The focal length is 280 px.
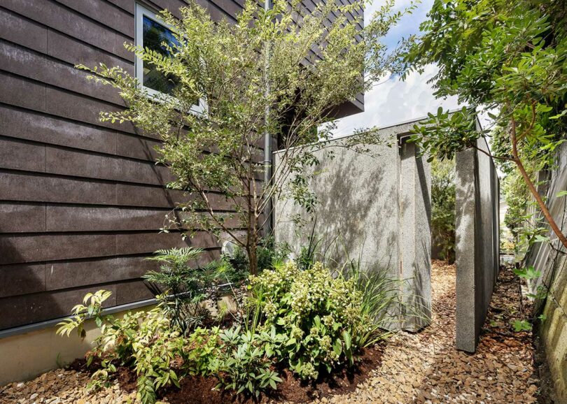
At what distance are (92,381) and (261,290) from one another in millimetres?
1435

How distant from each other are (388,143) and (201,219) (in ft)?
7.04

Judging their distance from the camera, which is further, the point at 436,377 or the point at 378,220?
the point at 378,220

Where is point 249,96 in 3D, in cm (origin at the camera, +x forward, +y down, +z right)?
(246, -94, -30)

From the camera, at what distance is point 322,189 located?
12.0ft

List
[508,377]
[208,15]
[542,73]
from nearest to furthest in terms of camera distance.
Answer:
[542,73] < [508,377] < [208,15]

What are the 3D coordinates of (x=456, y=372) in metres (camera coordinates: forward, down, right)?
(2.26, 1.39, 1.40)

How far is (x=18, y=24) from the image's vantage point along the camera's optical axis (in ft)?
7.26

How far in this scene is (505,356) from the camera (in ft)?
8.00

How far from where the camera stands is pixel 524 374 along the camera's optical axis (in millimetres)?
2168

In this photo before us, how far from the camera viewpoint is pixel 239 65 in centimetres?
245

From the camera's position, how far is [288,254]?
3.73 meters

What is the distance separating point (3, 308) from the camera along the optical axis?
2.10 meters

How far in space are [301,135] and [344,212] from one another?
43.0 inches

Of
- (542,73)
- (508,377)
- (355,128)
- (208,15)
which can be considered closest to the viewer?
(542,73)

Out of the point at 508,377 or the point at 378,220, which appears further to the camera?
the point at 378,220

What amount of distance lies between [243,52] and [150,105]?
0.97 m

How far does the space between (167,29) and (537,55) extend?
11.2ft

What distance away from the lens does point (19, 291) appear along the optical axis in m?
2.17

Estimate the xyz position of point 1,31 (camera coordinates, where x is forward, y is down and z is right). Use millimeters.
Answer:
(2137, -1318, -2169)

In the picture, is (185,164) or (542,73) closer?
(542,73)

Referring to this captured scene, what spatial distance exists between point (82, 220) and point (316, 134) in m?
2.48

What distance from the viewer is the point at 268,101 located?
2.57 m
